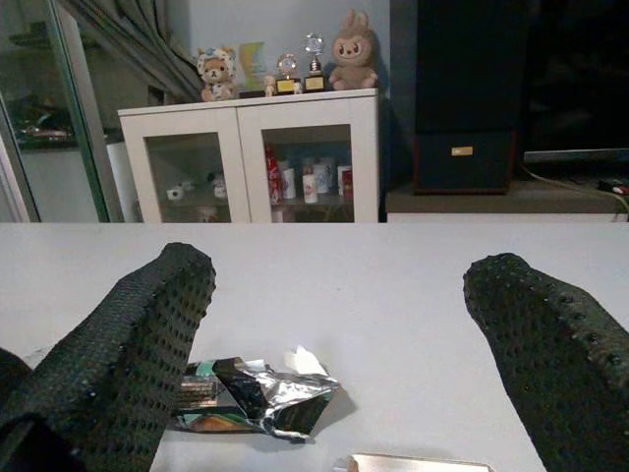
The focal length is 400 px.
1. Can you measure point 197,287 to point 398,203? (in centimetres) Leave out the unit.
94.6
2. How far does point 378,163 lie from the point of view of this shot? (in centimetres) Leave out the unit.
97.6
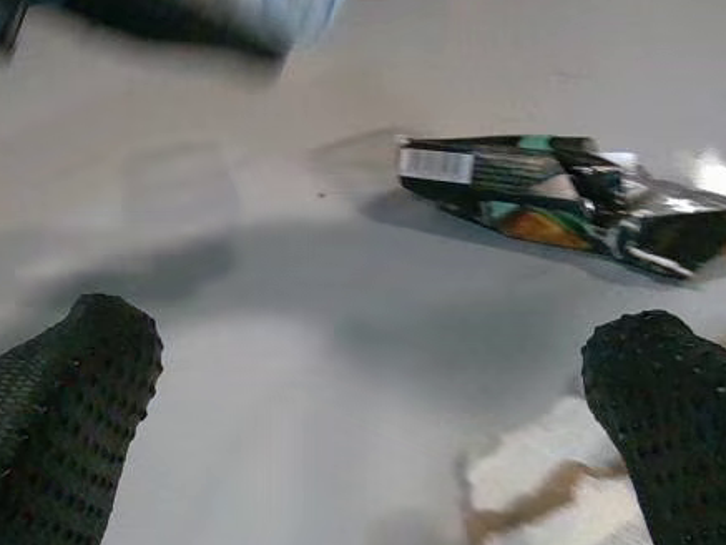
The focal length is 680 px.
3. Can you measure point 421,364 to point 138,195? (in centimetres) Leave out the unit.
19.8
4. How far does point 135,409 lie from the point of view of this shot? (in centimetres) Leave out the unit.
9.2
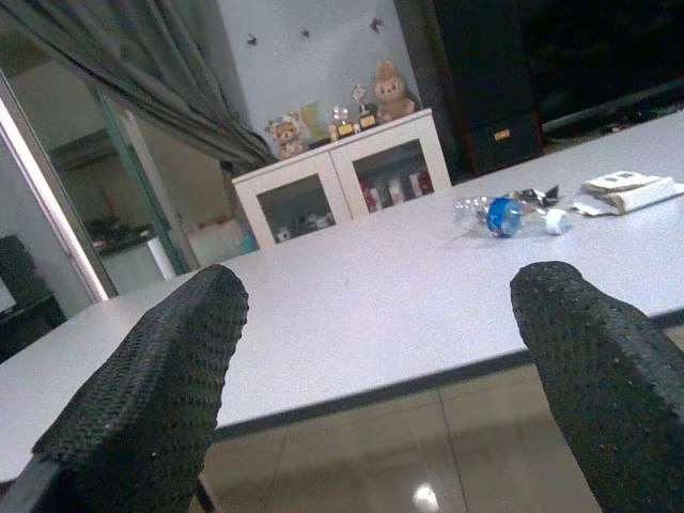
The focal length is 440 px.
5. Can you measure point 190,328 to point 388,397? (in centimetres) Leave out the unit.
29.9
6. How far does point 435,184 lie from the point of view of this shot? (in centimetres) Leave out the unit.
143.8
